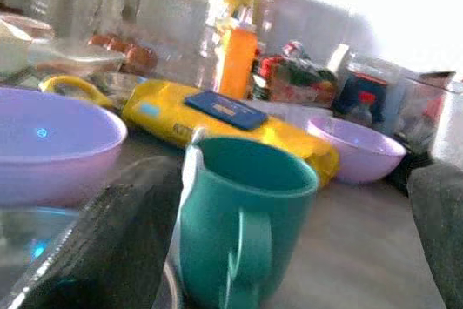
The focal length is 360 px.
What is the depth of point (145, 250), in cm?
7.2
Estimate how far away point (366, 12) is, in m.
0.64
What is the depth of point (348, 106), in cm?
57.2
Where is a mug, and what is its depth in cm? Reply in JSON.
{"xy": [248, 193], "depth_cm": 17.6}
